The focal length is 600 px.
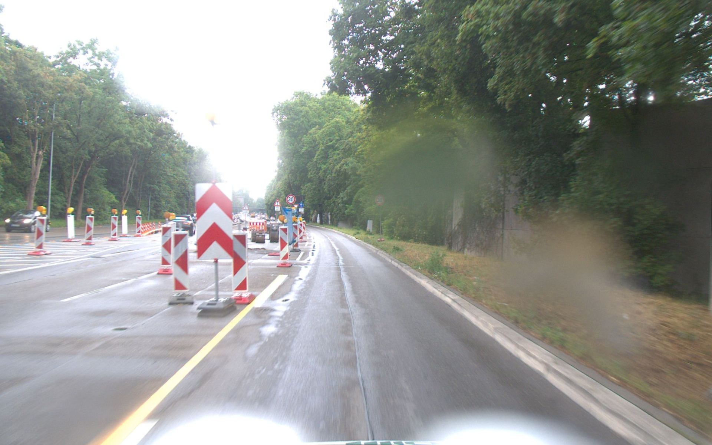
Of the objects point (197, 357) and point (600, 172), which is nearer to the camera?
point (197, 357)

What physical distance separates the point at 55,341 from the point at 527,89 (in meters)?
12.4

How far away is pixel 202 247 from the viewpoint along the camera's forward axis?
976 cm

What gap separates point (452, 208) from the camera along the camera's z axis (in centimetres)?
3579

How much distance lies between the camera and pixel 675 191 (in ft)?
46.5

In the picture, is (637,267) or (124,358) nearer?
(124,358)

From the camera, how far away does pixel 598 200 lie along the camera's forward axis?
41.0 feet

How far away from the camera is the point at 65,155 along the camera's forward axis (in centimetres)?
5731

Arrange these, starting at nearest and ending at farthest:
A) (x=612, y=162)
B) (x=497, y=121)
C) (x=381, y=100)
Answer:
(x=612, y=162) < (x=497, y=121) < (x=381, y=100)

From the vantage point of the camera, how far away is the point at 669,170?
47.0 feet

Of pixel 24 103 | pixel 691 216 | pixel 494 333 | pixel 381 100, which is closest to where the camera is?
pixel 494 333

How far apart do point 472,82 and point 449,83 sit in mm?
1210

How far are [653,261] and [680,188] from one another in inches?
103

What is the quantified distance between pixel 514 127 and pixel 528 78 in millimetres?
3463

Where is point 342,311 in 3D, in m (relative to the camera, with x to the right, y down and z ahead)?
(-0.33, 1.50, 10.20)

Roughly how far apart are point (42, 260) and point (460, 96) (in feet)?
46.3

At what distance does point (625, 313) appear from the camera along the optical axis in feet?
29.1

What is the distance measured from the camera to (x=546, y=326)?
25.3ft

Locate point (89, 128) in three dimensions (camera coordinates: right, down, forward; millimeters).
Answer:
(-24204, -7651, 53282)

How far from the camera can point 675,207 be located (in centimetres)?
1419

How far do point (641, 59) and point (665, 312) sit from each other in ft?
11.7

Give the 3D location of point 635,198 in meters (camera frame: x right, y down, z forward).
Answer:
(5.74, -0.40, 12.59)

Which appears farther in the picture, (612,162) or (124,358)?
(612,162)
